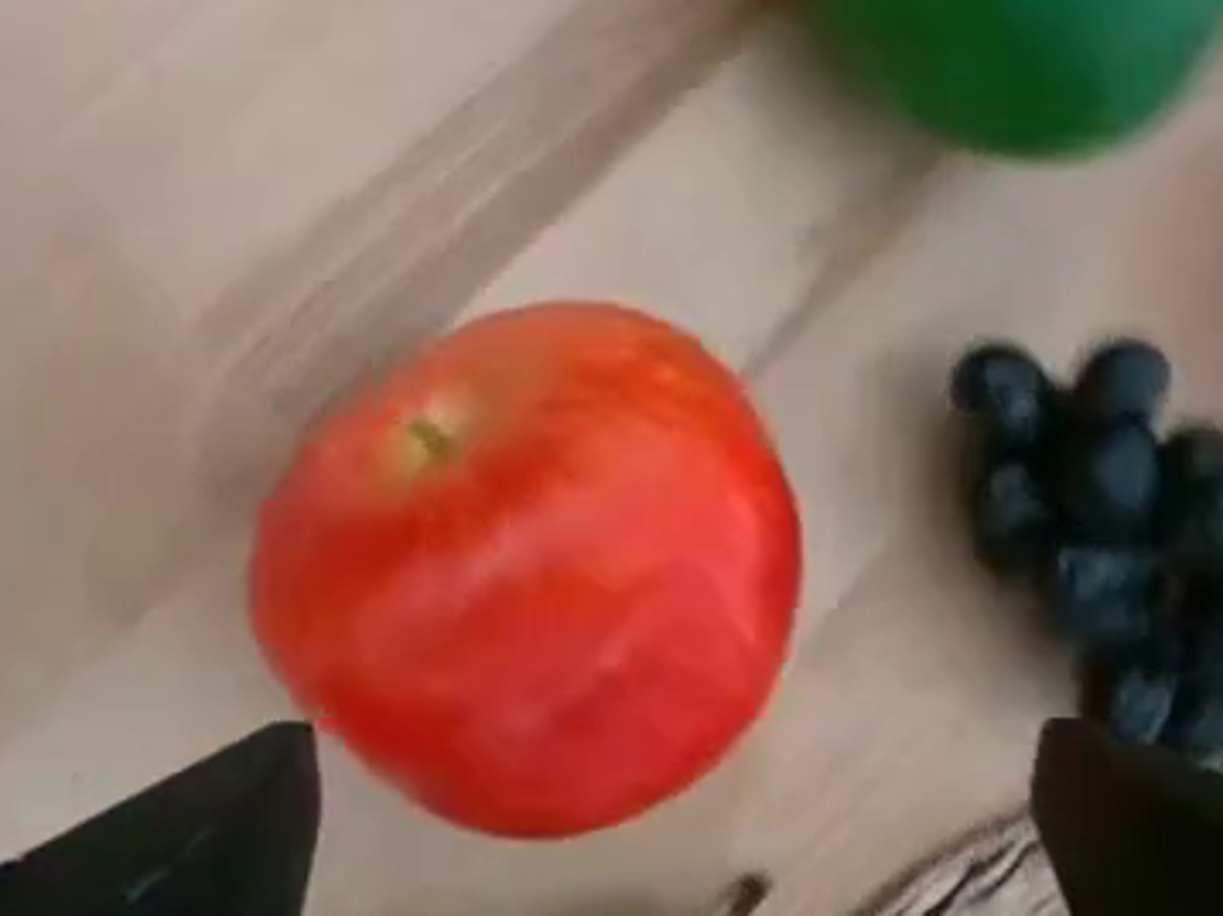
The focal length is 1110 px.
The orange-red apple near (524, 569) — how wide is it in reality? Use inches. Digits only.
2.6

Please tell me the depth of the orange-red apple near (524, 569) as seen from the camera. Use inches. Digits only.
4.9

